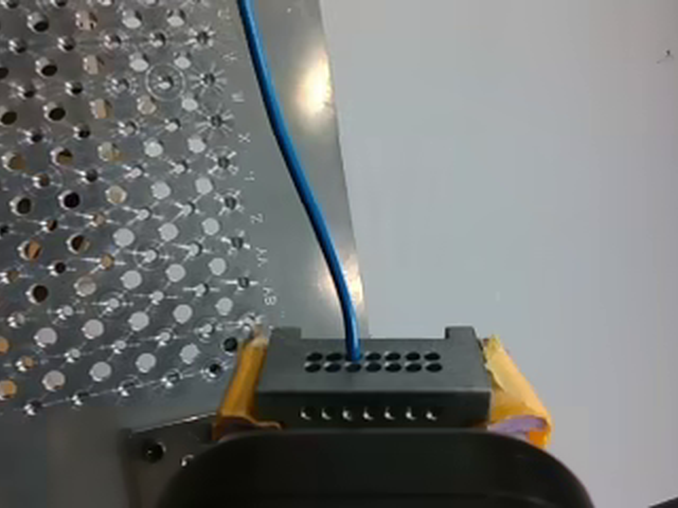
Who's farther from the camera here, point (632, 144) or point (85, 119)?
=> point (632, 144)
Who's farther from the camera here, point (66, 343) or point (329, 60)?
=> point (329, 60)
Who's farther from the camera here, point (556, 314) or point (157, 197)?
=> point (556, 314)
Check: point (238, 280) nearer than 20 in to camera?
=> yes
